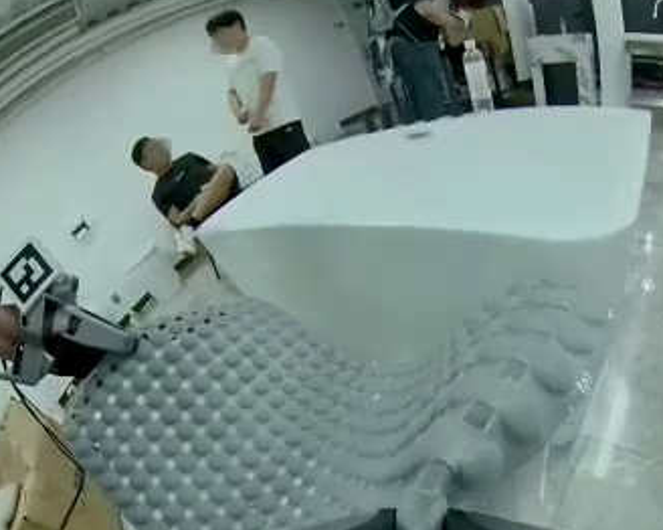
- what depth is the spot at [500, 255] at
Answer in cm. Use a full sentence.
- From the viewpoint of this photo, the spot at [500, 255] is 36.0 cm away.
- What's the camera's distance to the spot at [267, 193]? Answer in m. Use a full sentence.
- Looking through the camera, the spot at [267, 193] is about 1.424 m away.
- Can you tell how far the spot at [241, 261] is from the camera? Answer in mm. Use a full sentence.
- The spot at [241, 261] lies at roughly 1177 mm from the camera.
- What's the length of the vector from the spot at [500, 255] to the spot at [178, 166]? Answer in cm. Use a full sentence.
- Taking depth into account, the spot at [500, 255] and the spot at [178, 166] are 229.3 cm apart.
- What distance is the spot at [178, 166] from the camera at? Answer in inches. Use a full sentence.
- From the viewpoint of this photo, the spot at [178, 166] is 85.1 in away.
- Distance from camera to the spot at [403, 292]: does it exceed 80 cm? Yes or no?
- no
